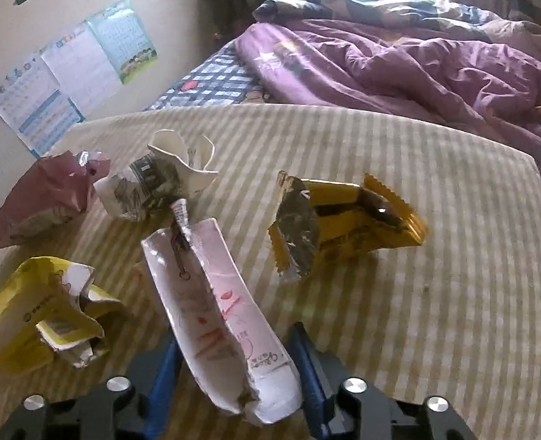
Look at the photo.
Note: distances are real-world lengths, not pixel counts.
Can you estimate how far pixel 68,114 is from pixel 215,315? Use a full sentence.
Answer: The actual distance between pixel 215,315 and pixel 68,114 is close to 70.4 inches.
Can you estimate how far pixel 260,400 is from pixel 458,387? Use a full sentence.
Answer: The actual distance between pixel 458,387 and pixel 260,400 is close to 3.5 inches.
Can you estimate how far pixel 94,83 is from pixel 310,18? Use a full sentence.
Answer: The actual distance between pixel 310,18 and pixel 94,83 is close to 50.9 inches.
how far away is pixel 405,437 from the camera in this shot
Use a full sentence.
Answer: Pixel 405,437 is at a depth of 2.3 inches.
Distance from camera to pixel 215,315: does it exceed 5 inches?
Answer: No.
Estimate depth: pixel 260,400. Use a full sentence.
Answer: From where the picture was taken, pixel 260,400 is about 3.1 inches away.
please estimate depth for pixel 94,83
Use a full sentence.
Answer: The range from the camera to pixel 94,83 is 55.5 inches.
Depth estimate for pixel 458,387, please. Use a full sentence.
Answer: The distance between the camera and pixel 458,387 comes out to 3.6 inches.
